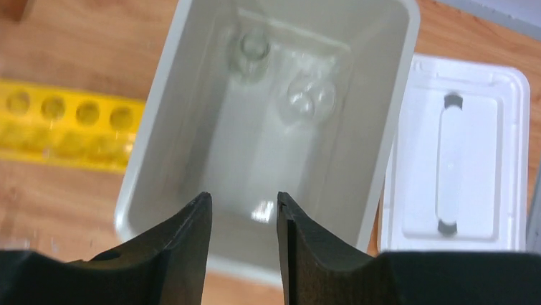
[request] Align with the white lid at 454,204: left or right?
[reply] right
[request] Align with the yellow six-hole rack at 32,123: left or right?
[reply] left
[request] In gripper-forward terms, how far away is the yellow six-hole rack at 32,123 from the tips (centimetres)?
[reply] 12.9 centimetres
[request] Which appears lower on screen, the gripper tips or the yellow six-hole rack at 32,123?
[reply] the gripper tips
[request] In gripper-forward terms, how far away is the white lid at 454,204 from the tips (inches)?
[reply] 6.0 inches
